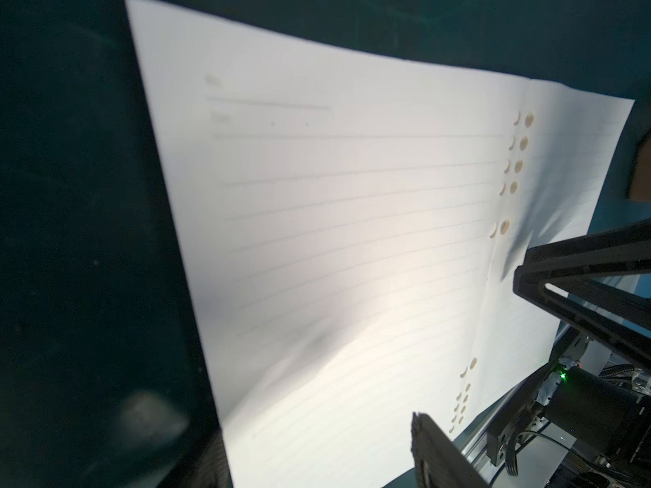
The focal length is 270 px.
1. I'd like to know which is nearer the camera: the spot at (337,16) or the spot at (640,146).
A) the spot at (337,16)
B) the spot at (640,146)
A) the spot at (337,16)
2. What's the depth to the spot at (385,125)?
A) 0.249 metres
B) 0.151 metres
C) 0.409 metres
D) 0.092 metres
D) 0.092 metres
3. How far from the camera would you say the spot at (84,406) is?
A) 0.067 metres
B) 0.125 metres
A) 0.067 metres
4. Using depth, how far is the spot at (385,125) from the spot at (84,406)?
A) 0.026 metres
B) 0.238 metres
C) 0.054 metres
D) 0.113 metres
D) 0.113 metres
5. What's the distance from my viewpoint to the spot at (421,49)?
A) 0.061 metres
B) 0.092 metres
B) 0.092 metres
